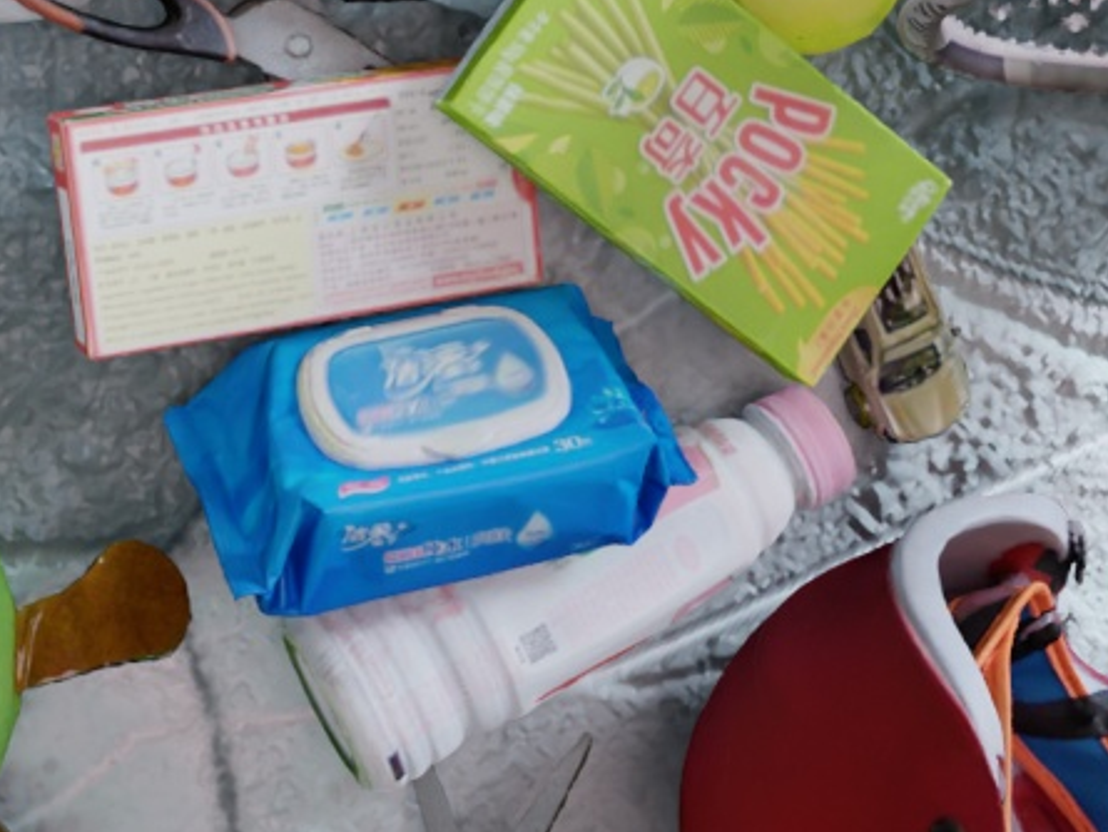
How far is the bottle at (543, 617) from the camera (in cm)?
76.4
